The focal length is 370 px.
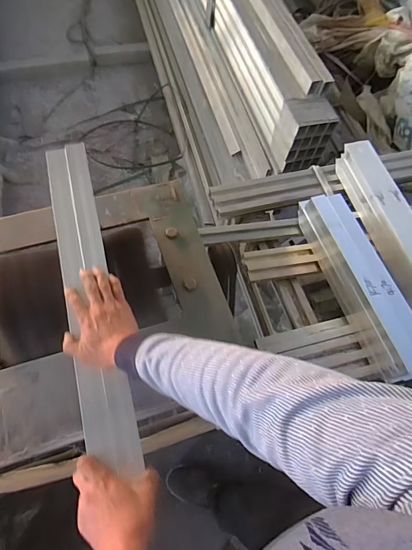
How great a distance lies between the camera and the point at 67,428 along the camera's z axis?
614 millimetres

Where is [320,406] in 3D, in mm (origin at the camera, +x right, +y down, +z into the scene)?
(95, 109, 322)

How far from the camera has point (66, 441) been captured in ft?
2.00

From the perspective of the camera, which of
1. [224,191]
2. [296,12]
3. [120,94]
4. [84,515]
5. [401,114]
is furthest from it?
[296,12]

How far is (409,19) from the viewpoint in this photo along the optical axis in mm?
1915

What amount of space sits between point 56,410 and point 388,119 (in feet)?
6.05

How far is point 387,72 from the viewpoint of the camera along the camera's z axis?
1.84 meters

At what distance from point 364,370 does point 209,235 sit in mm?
578

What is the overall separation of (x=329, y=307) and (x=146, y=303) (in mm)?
884

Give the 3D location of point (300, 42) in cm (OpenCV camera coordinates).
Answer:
(34.3, -85.3, 137.8)

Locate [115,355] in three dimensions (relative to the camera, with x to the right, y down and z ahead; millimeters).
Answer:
(-138, 122, 558)

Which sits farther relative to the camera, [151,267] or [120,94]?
[120,94]

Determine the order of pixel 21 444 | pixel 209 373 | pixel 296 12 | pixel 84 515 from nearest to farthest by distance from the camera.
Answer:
pixel 209 373 < pixel 84 515 < pixel 21 444 < pixel 296 12

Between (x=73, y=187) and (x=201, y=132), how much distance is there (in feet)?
3.91

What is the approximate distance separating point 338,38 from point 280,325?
1604mm

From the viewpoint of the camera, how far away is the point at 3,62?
191.5cm

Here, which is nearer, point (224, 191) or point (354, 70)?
point (224, 191)

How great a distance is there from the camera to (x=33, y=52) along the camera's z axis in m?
2.01

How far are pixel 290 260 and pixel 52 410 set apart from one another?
0.72 metres

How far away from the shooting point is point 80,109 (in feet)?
6.29

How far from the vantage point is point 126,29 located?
2.15 m

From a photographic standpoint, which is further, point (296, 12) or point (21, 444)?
point (296, 12)

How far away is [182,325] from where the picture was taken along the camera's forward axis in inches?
28.64
